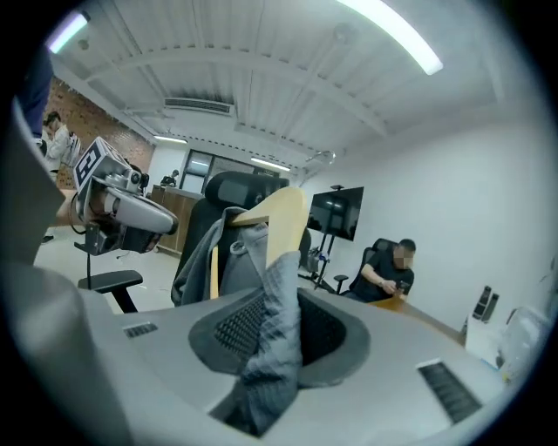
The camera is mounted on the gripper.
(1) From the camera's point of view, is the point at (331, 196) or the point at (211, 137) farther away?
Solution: the point at (211, 137)
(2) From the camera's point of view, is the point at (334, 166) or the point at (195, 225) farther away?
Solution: the point at (334, 166)
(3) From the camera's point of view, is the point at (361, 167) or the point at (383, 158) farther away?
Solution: the point at (361, 167)
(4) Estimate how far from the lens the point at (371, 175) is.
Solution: 173 cm
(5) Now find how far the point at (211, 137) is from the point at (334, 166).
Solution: 352 cm
